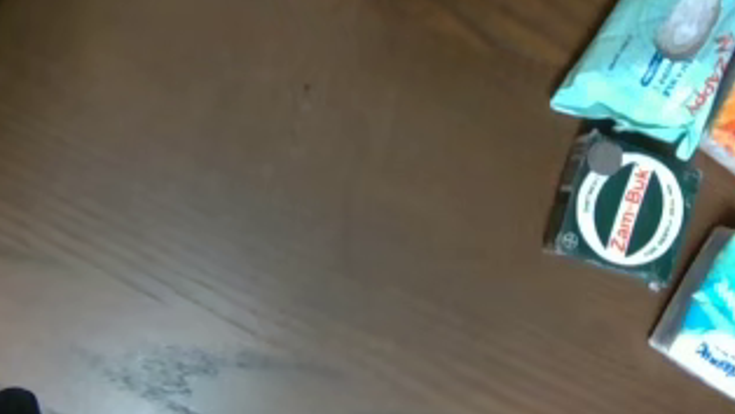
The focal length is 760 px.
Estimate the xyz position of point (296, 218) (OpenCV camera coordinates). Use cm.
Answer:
(-3.6, 0.5, 38.7)

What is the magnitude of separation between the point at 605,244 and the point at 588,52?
0.318ft

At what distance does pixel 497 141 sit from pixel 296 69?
0.110 metres

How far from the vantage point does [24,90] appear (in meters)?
0.374

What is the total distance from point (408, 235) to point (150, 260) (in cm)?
12.9

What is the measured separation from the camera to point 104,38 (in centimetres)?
37.6

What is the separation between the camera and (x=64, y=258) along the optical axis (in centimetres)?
38.0

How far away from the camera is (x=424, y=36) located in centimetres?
38.7

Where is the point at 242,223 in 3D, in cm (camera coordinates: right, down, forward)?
(-6.2, 0.8, 38.5)

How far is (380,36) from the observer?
385mm

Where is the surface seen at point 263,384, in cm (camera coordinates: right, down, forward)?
(-5.2, 8.9, 39.0)

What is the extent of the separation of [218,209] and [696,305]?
0.800 ft

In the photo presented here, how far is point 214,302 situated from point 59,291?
0.244 feet

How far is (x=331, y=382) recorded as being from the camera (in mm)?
393

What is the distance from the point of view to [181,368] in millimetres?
387

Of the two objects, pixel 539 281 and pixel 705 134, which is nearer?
pixel 705 134

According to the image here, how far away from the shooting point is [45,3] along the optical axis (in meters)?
0.373

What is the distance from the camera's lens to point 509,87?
15.41 inches

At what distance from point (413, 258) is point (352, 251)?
3.1cm
